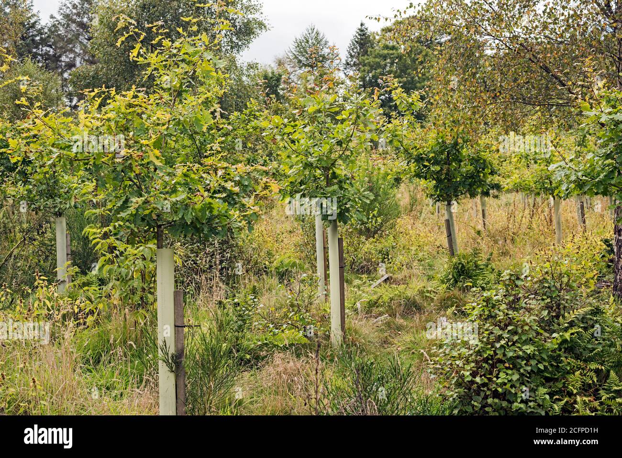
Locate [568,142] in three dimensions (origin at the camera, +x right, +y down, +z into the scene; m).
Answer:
(5.26, -1.76, 11.23)

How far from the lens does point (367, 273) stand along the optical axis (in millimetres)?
9531

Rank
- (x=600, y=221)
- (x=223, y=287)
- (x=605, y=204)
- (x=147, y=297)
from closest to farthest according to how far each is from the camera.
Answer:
(x=147, y=297) < (x=223, y=287) < (x=600, y=221) < (x=605, y=204)

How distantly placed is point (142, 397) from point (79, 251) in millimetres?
5191

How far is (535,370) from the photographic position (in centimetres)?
412

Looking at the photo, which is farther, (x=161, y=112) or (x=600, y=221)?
(x=600, y=221)

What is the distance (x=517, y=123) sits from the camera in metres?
8.09

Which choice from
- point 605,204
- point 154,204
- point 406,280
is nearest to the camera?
point 154,204

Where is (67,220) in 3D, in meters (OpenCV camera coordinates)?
(-4.02, -0.14, 9.08)

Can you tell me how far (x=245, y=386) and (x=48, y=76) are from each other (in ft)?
68.5

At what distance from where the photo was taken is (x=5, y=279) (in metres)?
8.27

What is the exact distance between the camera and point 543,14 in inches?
294

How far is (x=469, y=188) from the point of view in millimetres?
8508

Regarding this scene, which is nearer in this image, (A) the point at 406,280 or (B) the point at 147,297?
(B) the point at 147,297

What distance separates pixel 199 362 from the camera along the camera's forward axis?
180 inches

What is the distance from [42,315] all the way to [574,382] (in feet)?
15.0

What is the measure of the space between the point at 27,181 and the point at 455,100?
19.4 feet

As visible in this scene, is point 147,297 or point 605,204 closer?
point 147,297

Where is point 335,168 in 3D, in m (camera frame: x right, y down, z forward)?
(0.25, -0.62, 5.64)

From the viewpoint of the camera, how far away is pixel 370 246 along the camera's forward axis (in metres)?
9.85

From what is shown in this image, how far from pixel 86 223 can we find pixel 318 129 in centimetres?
499

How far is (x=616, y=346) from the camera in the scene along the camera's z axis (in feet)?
14.9
